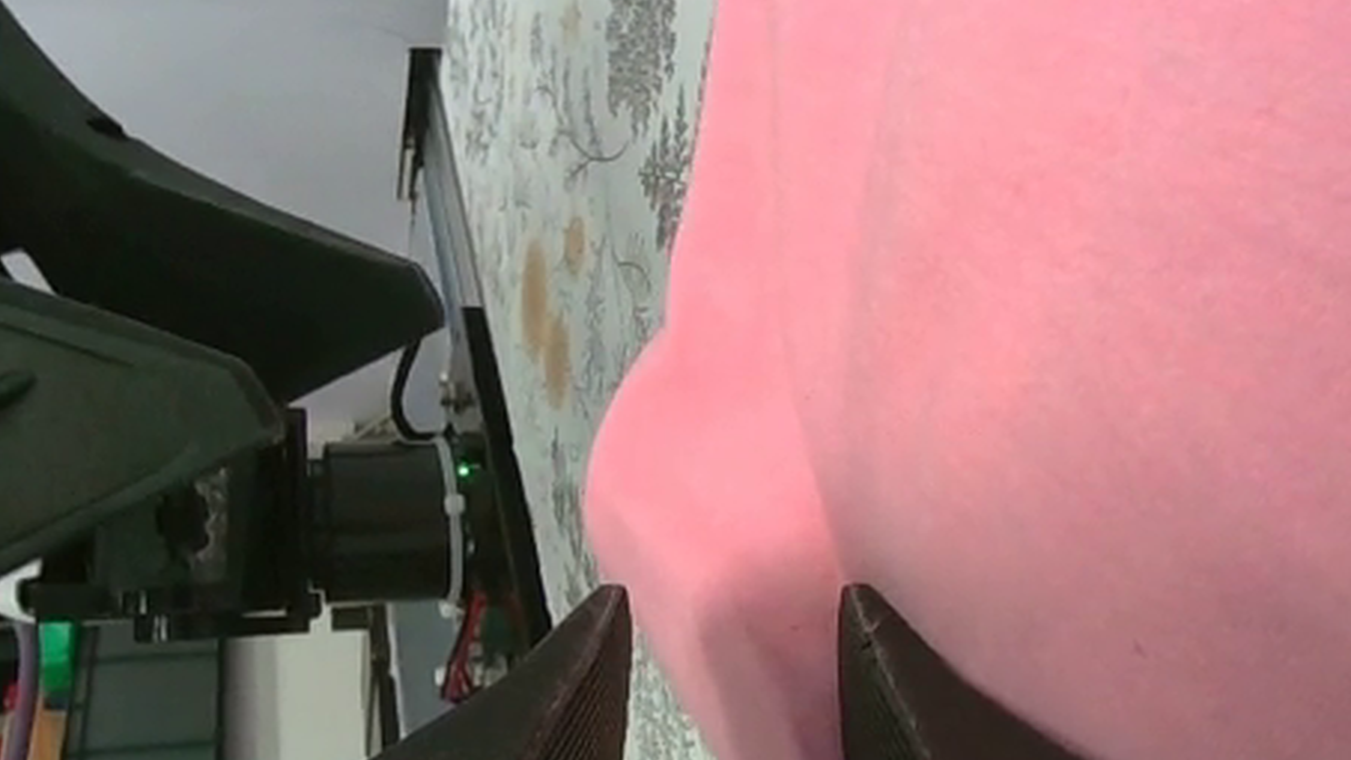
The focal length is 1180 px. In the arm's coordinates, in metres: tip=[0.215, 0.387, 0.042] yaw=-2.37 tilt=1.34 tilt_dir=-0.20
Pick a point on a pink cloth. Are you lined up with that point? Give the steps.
Pink cloth: at (1182, 284)
Spot straight below the gripper: (788, 609)
Gap right in the picture ≈ 0.067 m
Gap up in the picture ≈ 0.029 m
Picture right, in the arm's axes = (cos(yaw), sin(yaw)) = (cos(-2.37), sin(-2.37)) = (-0.717, -0.697)
Picture up, in the arm's axes = (-sin(yaw), cos(yaw)) = (0.697, -0.717)
Move = gap right × picture right + gap up × picture up = 0.067 × (-0.717, -0.697) + 0.029 × (0.697, -0.717) = (-0.028, -0.067) m
Target = tip + move = (0.215, 0.387) + (-0.028, -0.067) = (0.187, 0.320) m
Length of the move = √((-0.028)² + (-0.067)²) = 0.073 m
Lined up (within 0.02 m)? 0.073 ≥ 0.02, so no
